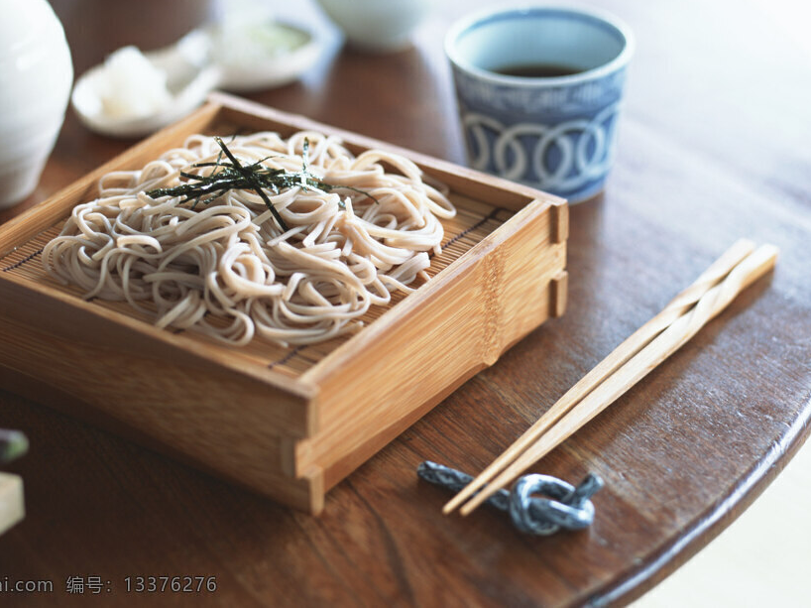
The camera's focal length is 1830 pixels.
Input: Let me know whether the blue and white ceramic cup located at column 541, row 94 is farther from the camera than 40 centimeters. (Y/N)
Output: Y.
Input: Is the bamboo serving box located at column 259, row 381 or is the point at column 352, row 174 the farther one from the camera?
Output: point at column 352, row 174
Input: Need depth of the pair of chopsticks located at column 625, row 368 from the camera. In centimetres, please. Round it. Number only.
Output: 71
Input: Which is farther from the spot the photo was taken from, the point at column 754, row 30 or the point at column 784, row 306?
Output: point at column 754, row 30
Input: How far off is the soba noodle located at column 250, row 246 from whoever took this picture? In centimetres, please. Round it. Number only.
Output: 69
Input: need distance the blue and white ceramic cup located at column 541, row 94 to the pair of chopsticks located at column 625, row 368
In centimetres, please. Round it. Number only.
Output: 14
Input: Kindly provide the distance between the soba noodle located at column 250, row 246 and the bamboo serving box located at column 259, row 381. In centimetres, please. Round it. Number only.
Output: 8
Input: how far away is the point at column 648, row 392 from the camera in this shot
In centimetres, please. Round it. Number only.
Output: 71
